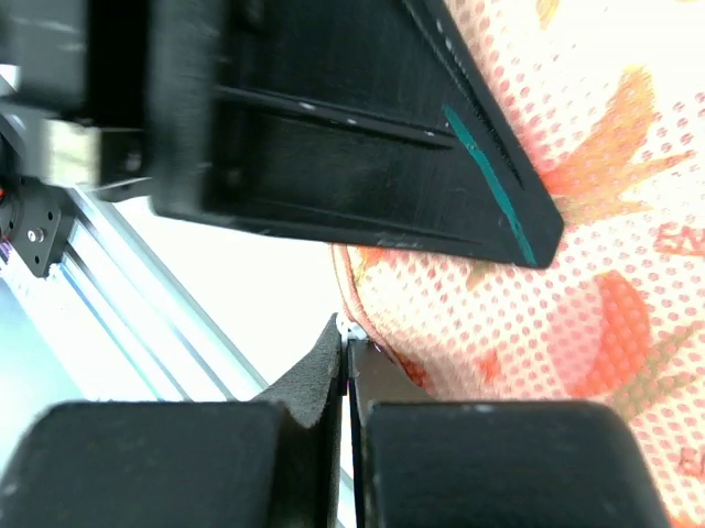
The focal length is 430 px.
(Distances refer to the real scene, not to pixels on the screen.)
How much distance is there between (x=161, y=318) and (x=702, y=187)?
0.265 metres

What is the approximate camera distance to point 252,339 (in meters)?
0.231

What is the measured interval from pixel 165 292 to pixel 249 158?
0.659 feet

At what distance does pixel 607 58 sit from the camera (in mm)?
105

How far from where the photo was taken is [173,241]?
0.252 m

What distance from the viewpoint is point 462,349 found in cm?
14.3

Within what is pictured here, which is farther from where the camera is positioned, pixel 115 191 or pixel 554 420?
pixel 115 191

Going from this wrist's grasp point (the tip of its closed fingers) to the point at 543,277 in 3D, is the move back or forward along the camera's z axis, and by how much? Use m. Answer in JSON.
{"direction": "back", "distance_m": 0.023}

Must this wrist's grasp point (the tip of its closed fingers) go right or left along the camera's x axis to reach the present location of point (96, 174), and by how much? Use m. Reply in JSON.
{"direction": "left", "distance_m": 0.037}

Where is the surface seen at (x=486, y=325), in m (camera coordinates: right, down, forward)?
(0.044, 0.019, 0.138)

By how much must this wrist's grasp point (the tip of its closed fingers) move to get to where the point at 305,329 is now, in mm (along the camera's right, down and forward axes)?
(-20, 11, 63)

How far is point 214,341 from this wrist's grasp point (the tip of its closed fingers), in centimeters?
12.5

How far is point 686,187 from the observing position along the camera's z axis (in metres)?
0.110

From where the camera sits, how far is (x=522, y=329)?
13.3 cm

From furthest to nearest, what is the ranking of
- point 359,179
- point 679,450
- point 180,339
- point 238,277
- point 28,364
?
point 28,364 → point 180,339 → point 238,277 → point 679,450 → point 359,179

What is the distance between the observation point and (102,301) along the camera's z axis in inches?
11.58

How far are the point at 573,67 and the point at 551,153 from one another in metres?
0.021

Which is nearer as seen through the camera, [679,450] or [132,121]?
[132,121]

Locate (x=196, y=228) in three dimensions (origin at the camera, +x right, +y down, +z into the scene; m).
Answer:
(-0.086, -0.021, 0.241)

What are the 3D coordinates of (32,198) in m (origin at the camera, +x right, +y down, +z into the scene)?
(-0.225, -0.047, 0.302)

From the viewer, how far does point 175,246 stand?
252 mm

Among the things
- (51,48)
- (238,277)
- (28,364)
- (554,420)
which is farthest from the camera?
(28,364)

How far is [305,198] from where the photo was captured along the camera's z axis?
91mm

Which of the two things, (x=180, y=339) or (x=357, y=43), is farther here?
(x=180, y=339)

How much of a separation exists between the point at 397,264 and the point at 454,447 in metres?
0.113

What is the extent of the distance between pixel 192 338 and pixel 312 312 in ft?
0.298

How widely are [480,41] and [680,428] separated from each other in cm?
11.8
